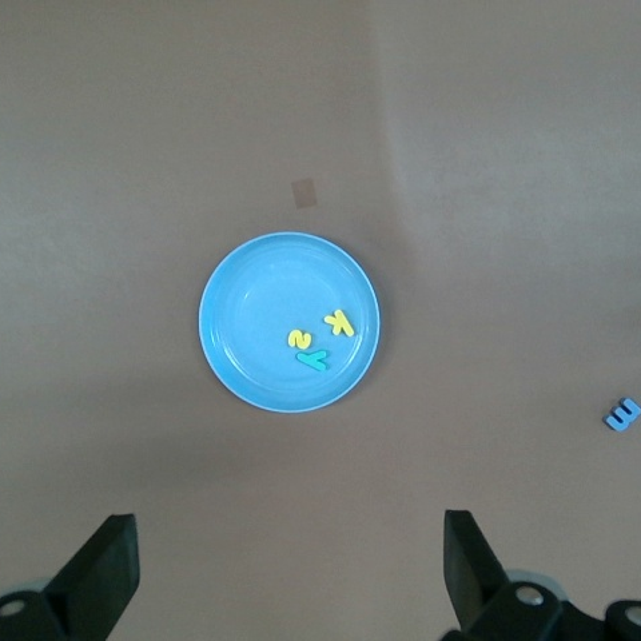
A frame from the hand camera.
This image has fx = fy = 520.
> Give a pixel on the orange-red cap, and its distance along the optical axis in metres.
Not found.
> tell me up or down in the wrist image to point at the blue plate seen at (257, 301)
Up.
